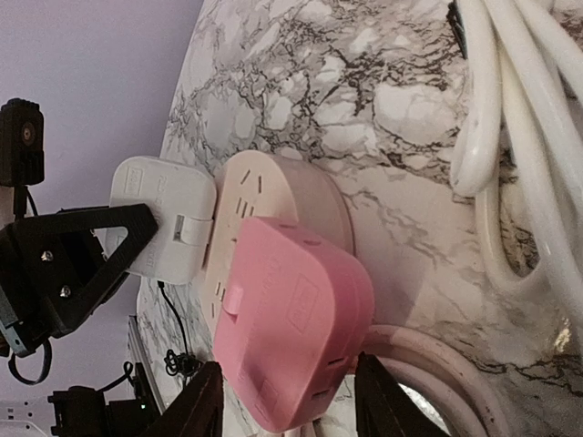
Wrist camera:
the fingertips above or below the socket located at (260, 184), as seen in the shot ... below
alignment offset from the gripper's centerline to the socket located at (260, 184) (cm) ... left by 1.1, then up by 4.2
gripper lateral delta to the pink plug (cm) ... right by 0.2
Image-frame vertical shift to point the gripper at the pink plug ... up
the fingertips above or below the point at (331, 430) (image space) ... above
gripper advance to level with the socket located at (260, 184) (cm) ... 6.4
